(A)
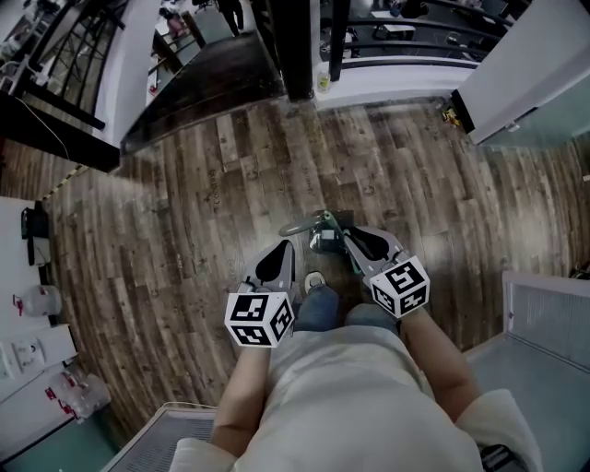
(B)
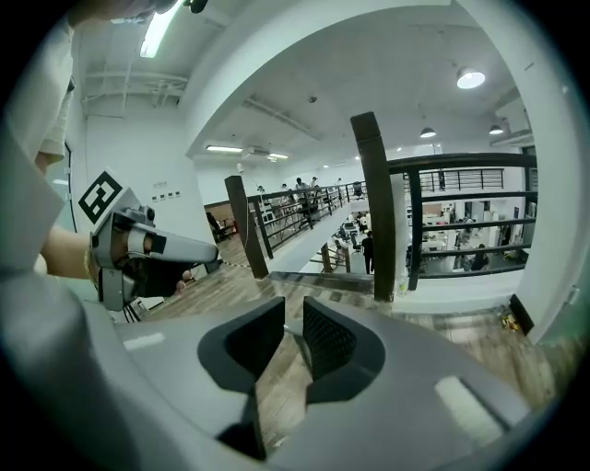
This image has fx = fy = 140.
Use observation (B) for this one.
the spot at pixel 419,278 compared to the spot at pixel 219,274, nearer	The spot at pixel 419,278
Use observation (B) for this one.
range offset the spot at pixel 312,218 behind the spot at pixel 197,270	1.44 meters
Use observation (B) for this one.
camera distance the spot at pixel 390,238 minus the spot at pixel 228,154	-3.76 meters
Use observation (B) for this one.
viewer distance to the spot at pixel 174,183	1.83 meters
